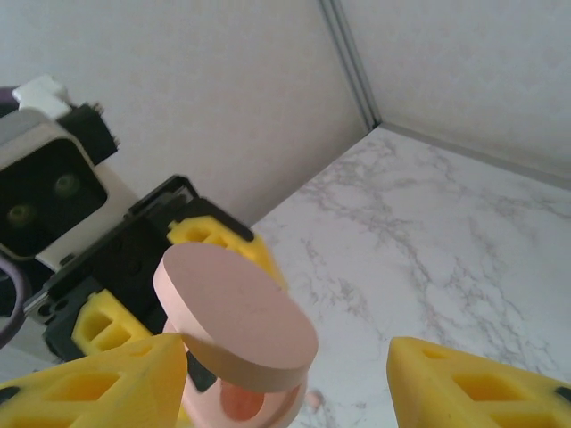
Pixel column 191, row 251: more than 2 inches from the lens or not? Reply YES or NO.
YES
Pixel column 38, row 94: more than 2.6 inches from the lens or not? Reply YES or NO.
YES
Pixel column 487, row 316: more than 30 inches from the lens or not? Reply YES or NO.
NO
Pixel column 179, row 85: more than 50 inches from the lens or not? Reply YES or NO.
NO
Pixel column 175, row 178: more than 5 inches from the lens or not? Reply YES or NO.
YES
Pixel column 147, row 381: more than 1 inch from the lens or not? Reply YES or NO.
YES
